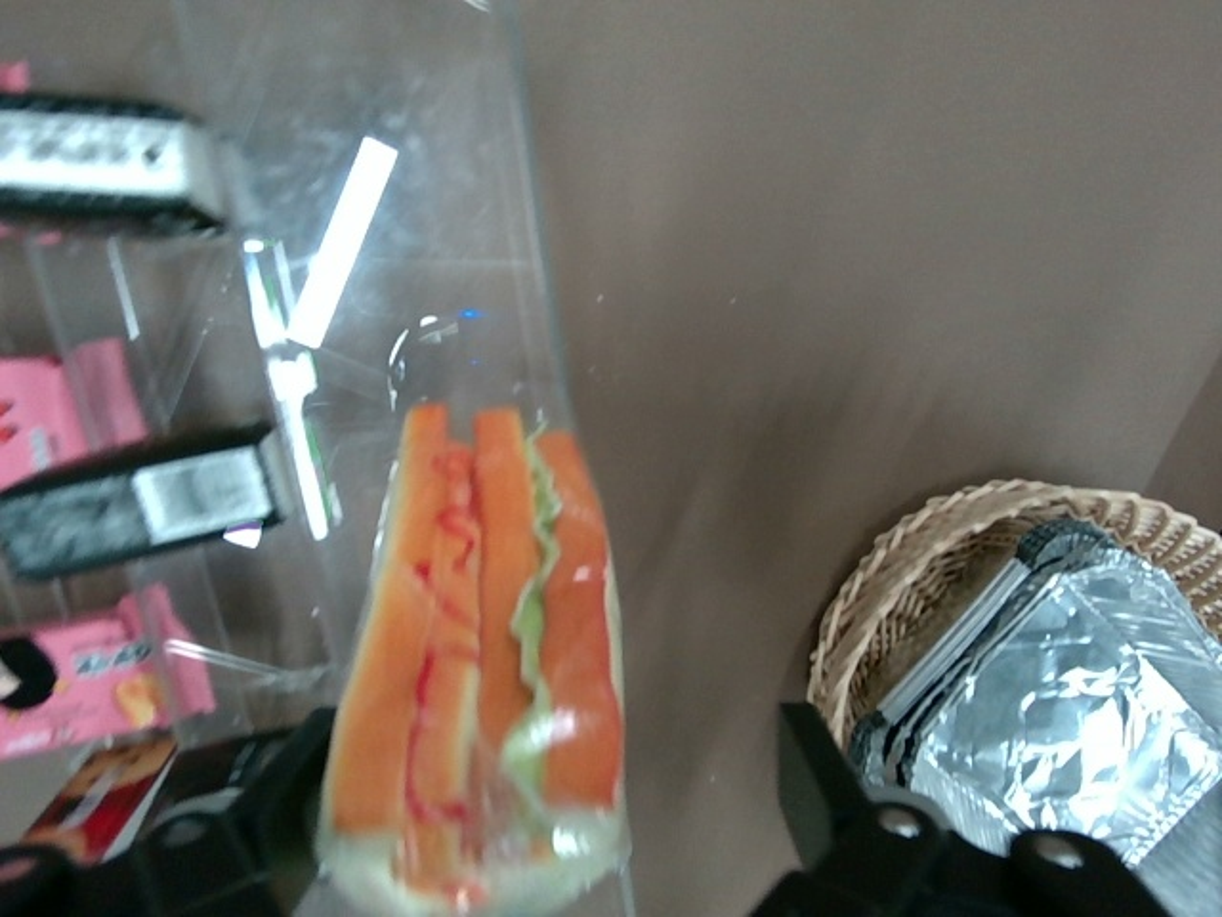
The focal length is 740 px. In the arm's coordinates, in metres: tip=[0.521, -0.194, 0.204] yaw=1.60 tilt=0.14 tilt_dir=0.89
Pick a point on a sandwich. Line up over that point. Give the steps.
Sandwich: at (487, 652)
Where the gripper would land: (573, 712)
Offset right in the picture ≈ -0.015 m
Offset up in the picture ≈ 0.022 m
Picture right, in the arm's axes = (cos(yaw), sin(yaw)) = (cos(1.60), sin(1.60)) = (-0.029, 1.000)
Picture up, in the arm's axes = (-sin(yaw), cos(yaw)) = (-1.000, -0.029)
Move = offset right × picture right + offset up × picture up = -0.015 × (-0.029, 1.000) + 0.022 × (-1.000, -0.029) = (-0.022, -0.016) m
New position = tip + move = (0.521, -0.194) + (-0.022, -0.016) = (0.499, -0.210) m
Length of the move = √((-0.022)² + (-0.016)²) = 0.027 m
Lined up already (within 0.02 m)? 0.027 ≥ 0.02, so no
